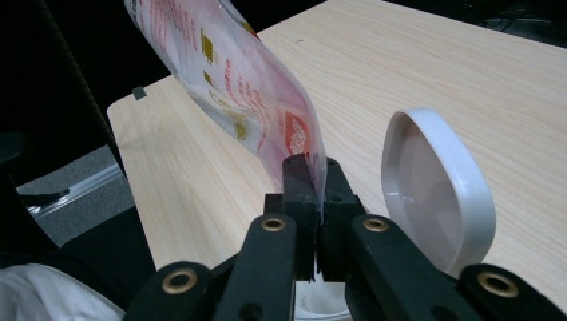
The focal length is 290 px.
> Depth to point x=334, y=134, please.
I'd say 38.0 cm.
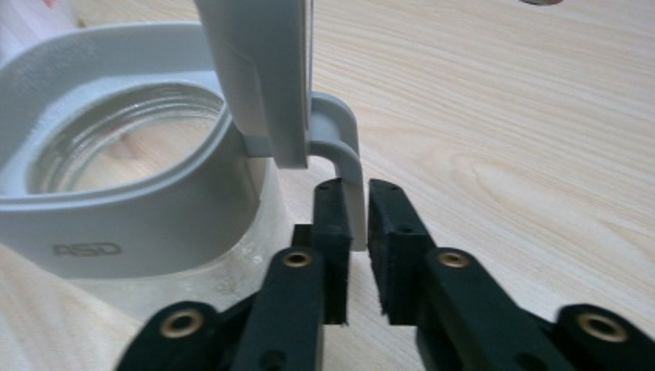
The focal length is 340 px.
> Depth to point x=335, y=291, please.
I'd say 7.7 cm.
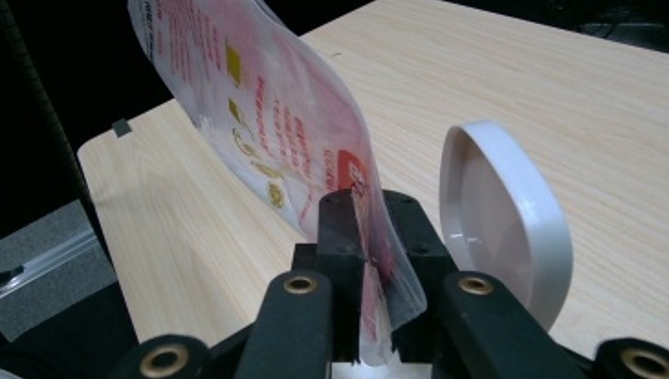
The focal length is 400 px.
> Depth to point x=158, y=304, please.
I'd say 33.1 cm.
